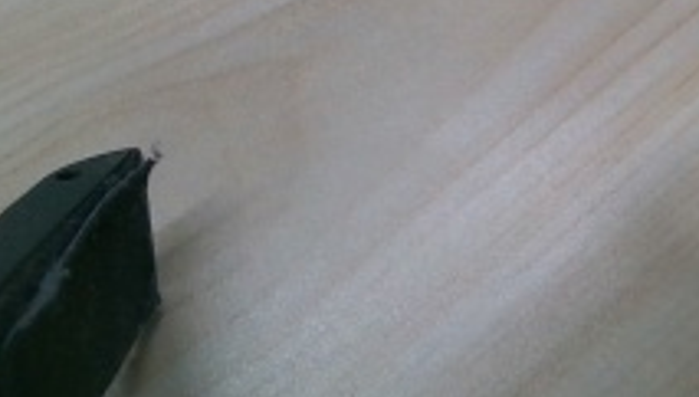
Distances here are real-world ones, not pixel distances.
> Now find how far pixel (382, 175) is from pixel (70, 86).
6.0 cm
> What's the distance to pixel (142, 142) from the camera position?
12.7 cm
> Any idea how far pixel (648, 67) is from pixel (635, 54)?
0.4 cm
